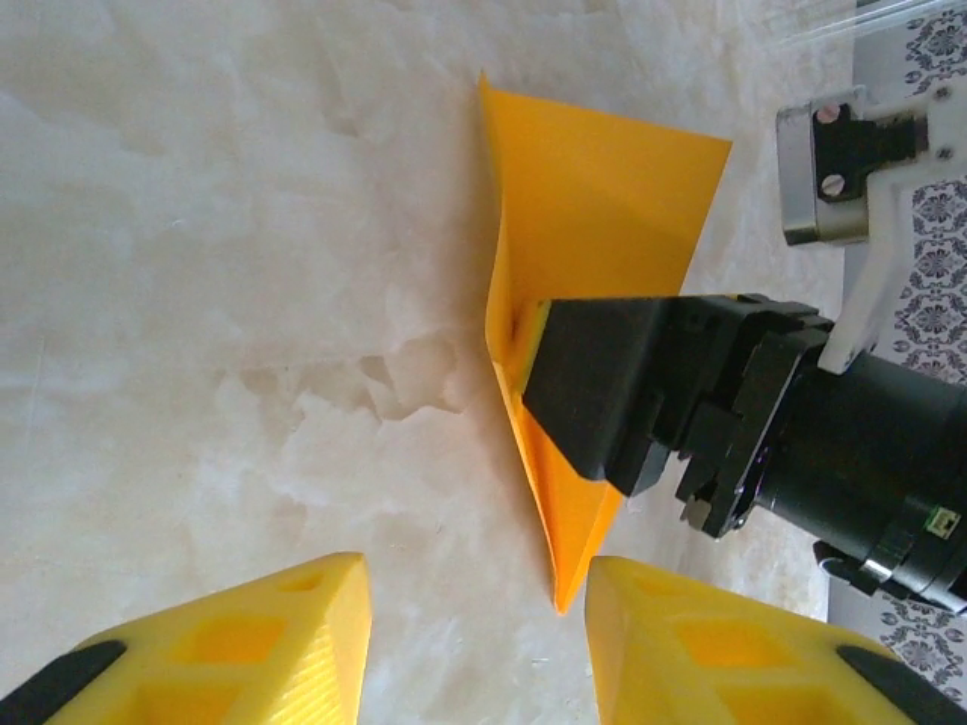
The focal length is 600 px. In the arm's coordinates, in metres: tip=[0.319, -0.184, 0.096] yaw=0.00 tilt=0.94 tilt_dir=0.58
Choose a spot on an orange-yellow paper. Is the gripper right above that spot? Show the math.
Orange-yellow paper: pixel (606, 195)
Where the gripper would land: (230, 503)
Offset right in the picture ≈ 0.111 m
Offset up in the picture ≈ 0.094 m
Picture right, in the arm's axes = (cos(yaw), sin(yaw)) = (cos(0.00), sin(0.00)) = (1.000, 0.000)
Picture up, in the arm's axes = (-sin(yaw), cos(yaw)) = (0.000, 1.000)
Move = offset right * picture right + offset up * picture up = 0.111 * (1.000, 0.000) + 0.094 * (0.000, 1.000) = (0.111, 0.094) m
New position = tip + move = (0.319, -0.184) + (0.111, 0.094) = (0.430, -0.090) m
Distance to move = sqrt(0.111^2 + 0.094^2) = 0.145 m
Lined up (within 0.02 m)? 0.145 >= 0.02, so no
